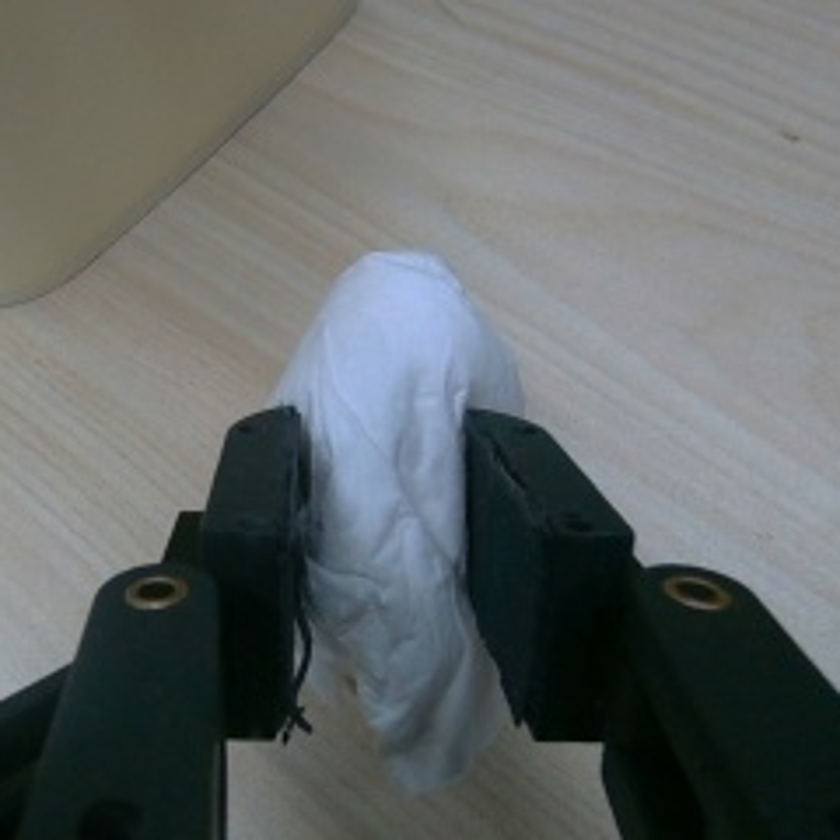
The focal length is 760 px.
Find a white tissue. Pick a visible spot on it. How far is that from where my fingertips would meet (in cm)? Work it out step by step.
Where the fingertips would meet: pixel (374, 463), depth ≈ 11.2 cm
White tissue: pixel (404, 358), depth ≈ 9.9 cm
Ahead = object depth - fingertip depth = 9.9 - 11.2 = -1.3 cm
Right of the fingertips ≈ 0.3 cm
Down from the fingertips ≈ -1.4 cm
Straight-line distance = √(ahead² + right² + down²) = √((-1.3)² + 0.3² + (-1.4)²) = 1.9 cm
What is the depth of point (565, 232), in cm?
15.8
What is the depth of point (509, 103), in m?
0.176
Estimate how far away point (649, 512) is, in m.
0.129
